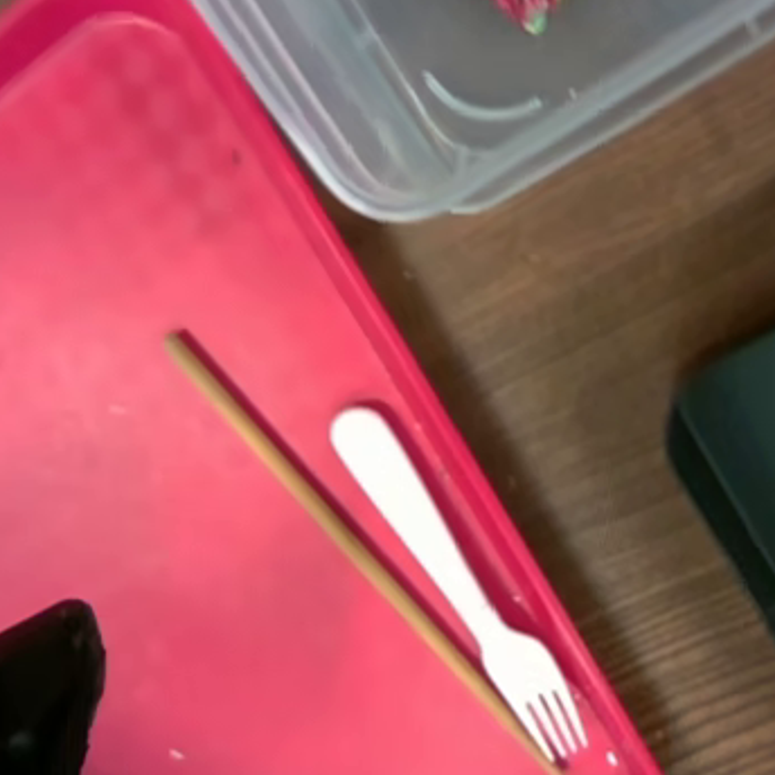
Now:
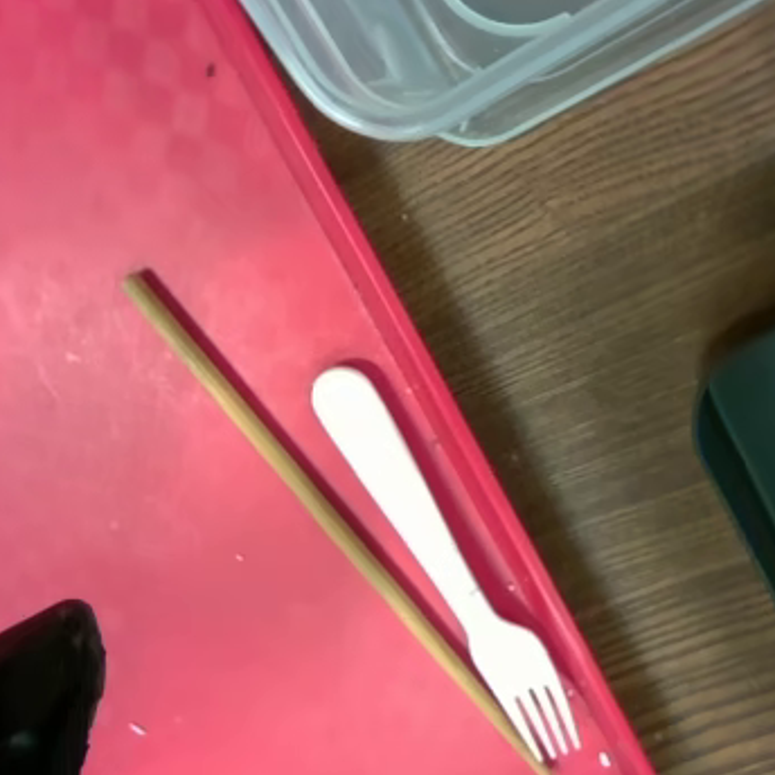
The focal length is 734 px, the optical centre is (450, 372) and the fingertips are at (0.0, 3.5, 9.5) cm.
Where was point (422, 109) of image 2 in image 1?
[425, 196]
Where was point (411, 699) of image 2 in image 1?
[429, 708]
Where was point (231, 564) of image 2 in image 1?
[260, 589]
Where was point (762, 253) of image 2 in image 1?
[718, 292]
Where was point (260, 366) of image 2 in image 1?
[284, 409]
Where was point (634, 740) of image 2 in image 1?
[638, 738]
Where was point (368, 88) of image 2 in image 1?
[377, 180]
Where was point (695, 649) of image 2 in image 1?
[686, 650]
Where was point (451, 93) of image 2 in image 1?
[444, 185]
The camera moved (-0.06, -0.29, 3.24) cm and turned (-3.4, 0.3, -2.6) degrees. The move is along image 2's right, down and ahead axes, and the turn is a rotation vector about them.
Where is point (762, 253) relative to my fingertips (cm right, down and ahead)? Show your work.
In image 1: (718, 292)
Lens distortion: small
Corrected for the turn = (718, 292) rotated by (3.4, -0.3, 2.6) degrees = (720, 260)
Disparity in x = 720 − 762 = -42 px
Pixels from centre = 720 − 450 = 270 px
Depth = (focal length × move right − pixels from centre × move ahead) / disparity = (734 × (-0.06) − 270 × 3.24) / (-42) = (-44.04 − 874.8) / (-42) = -918.84 / (-42) = 21.9 cm
Right of the camera = (x − centre x) × depth / focal length = (762 − 450) × 21.9 / 734 = 9.3 cm
Down from the camera = (y − centre y) × depth / focal length = (253 − 372) × 21.9 / 734 = -3.6 cm
Offset = (right, down, depth) − fingertips = (9.3, -3.6, 21.9) − (0.0, 3.5, 9.5) = (9.3, -7.1, 12.4) cm
Between the fingers? no
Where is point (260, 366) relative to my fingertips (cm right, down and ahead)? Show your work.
In image 1: (284, 409)
Lens distortion: small
Corrected for the turn = (284, 409) rotated by (3.4, -0.3, 2.6) degrees = (280, 358)
Disparity in x = 280 − 260 = 20 px
Pixels from centre = 280 − 450 = -170 px
Depth = (focal length × move right − pixels from centre × move ahead) / disparity = (734 × (-0.06) − (-170) × 3.24) / 20 = (-44.04 − (-550.8)) / 20 = 506.76 / 20 = 25.3 cm
Right of the camera = (x − centre x) × depth / focal length = (260 − 450) × 25.3 / 734 = -6.5 cm
Down from the camera = (y − centre y) × depth / focal length = (366 − 372) × 25.3 / 734 = -0.2 cm
Offset = (right, down, depth) − fingertips = (-6.5, -0.2, 25.3) − (0.0, 3.5, 9.5) = (-6.5, -3.7, 15.8) cm
Between the fingers? no
